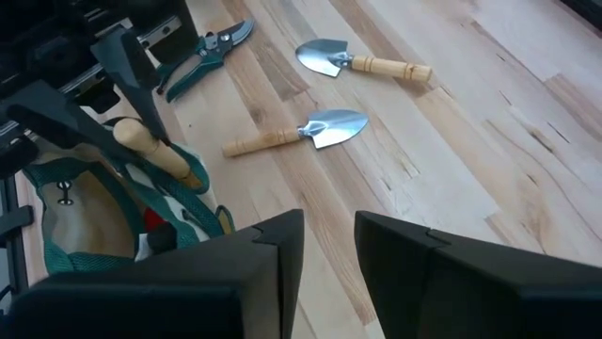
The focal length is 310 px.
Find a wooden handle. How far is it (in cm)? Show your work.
Position in the image: (396, 69)
Edges: (351, 62), (430, 74)
Size in pixels = √((430 - 351)² + (74 - 62)²) = 80 px
Real size ≈ 9.3 cm
Depth = focal length · real size / size in pixels = 310 · 9.3 / 80 = 36.0 cm
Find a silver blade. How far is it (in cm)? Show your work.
Position in the image: (333, 125)
Edges: (302, 134), (367, 116)
Size in pixels = √((367 - 302)² + (134 - 116)²) = 67 px
Real size ≈ 7.8 cm
Depth = focal length · real size / size in pixels = 310 · 7.8 / 67 = 36.1 cm
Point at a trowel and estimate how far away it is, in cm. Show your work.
Position in the image: (323, 56)
Edges: (296, 54), (430, 68)
Size in pixels = √((430 - 296)² + (68 - 54)²) = 135 px
Real size ≈ 16.9 cm
Depth = focal length · real size / size in pixels = 310 · 16.9 / 135 = 38.8 cm
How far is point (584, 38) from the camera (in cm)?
34.9
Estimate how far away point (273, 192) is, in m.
0.34
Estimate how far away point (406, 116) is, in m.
0.35
